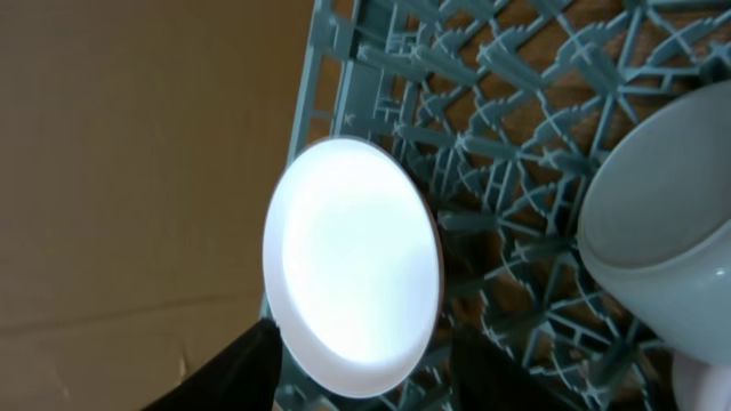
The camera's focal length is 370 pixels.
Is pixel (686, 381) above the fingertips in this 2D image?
No

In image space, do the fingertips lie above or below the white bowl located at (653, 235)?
Below

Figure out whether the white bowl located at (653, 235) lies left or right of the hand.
Right

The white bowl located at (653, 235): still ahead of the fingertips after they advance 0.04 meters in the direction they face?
Yes

